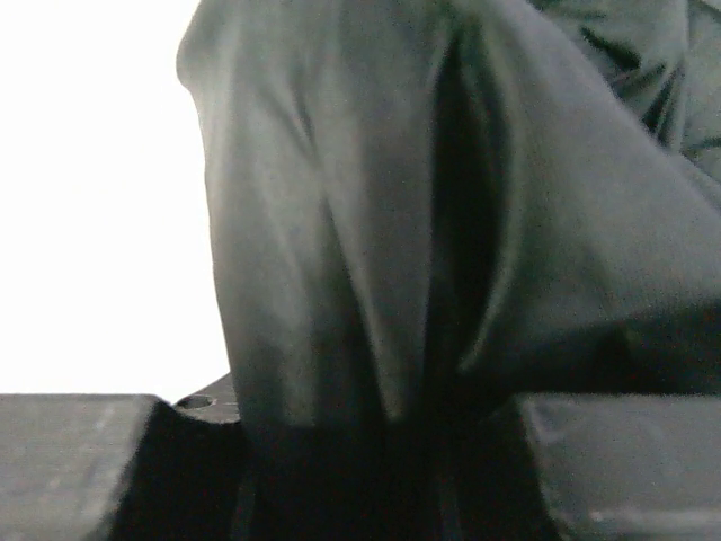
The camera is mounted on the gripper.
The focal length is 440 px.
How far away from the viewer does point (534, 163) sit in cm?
7.2
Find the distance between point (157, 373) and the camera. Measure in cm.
16.1
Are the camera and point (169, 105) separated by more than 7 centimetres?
yes
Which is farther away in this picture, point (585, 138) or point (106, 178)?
point (106, 178)
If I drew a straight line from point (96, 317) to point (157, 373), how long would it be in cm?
2.9
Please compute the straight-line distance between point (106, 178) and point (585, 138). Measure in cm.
12.8
